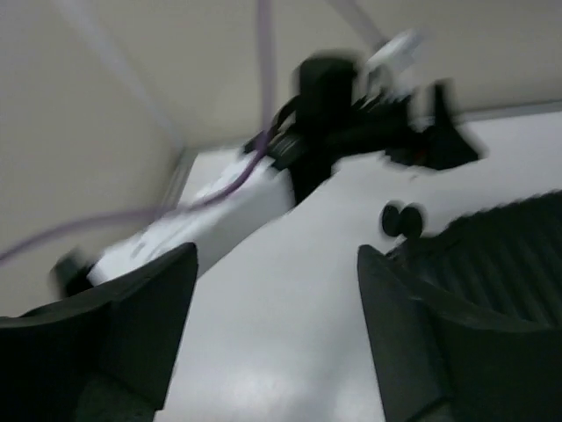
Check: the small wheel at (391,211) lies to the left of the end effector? No
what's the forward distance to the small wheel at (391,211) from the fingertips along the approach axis Approximately 216 mm
